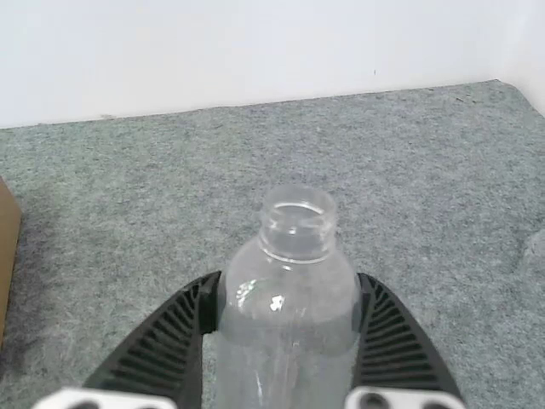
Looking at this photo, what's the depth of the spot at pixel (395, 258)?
Along the camera's viewing axis, the spot at pixel (395, 258) is 0.301 metres out.

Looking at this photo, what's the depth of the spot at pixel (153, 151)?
Along the camera's viewing axis, the spot at pixel (153, 151) is 0.385 metres out.

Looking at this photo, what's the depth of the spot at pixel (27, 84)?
Along the camera's viewing axis, the spot at pixel (27, 84) is 0.386 metres out.

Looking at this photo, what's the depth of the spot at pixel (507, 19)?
Along the camera's viewing axis, the spot at pixel (507, 19) is 0.463 metres out.

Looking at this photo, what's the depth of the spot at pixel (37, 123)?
Along the camera's viewing axis, the spot at pixel (37, 123) is 0.415 metres out.

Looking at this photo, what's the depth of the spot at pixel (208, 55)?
Along the camera's viewing axis, the spot at pixel (208, 55) is 0.416 metres out.

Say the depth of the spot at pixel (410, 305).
The spot at pixel (410, 305) lies at roughly 0.272 metres from the camera.

